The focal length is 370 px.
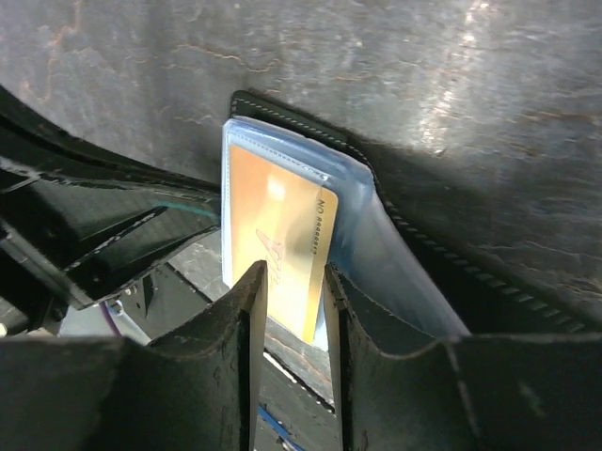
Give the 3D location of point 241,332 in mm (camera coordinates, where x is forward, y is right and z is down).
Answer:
(85, -13, 24)

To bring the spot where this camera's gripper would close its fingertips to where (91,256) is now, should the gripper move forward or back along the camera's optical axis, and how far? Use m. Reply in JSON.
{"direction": "forward", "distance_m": 0.020}

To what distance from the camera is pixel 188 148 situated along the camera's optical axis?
204mm

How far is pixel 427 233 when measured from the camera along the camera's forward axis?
13.1 cm

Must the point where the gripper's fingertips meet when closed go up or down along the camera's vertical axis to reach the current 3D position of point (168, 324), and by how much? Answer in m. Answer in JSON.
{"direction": "down", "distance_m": 0.065}

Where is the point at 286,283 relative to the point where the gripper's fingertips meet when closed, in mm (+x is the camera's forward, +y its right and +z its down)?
(11, -4, 7)

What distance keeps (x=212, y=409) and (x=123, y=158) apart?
0.143 m

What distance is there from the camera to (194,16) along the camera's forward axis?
0.163 m

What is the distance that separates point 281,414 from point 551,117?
235 millimetres

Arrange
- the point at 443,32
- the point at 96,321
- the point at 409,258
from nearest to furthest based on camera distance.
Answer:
1. the point at 443,32
2. the point at 409,258
3. the point at 96,321

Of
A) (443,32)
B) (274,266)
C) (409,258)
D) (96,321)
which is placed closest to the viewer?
(443,32)

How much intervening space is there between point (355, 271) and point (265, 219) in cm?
4.2

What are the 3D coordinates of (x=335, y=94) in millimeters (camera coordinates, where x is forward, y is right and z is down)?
(133, 13, -48)

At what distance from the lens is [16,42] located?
299 millimetres

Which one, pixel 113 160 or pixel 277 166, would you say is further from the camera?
pixel 113 160

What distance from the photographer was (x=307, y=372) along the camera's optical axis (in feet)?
0.703

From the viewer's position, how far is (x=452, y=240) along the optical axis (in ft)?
0.414

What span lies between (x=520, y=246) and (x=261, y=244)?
0.098m

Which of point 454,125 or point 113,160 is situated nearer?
point 454,125

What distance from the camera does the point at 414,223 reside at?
0.437 ft

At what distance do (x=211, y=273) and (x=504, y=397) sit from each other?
0.224 metres

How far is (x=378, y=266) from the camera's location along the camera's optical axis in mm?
135

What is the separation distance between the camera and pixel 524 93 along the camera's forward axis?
9.8 cm

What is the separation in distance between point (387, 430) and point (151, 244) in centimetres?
15.0

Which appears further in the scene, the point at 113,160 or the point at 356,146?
the point at 113,160

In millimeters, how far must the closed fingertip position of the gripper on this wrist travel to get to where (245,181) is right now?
41

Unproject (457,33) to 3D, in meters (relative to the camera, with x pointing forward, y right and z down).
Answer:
(0.102, 0.044, -0.054)
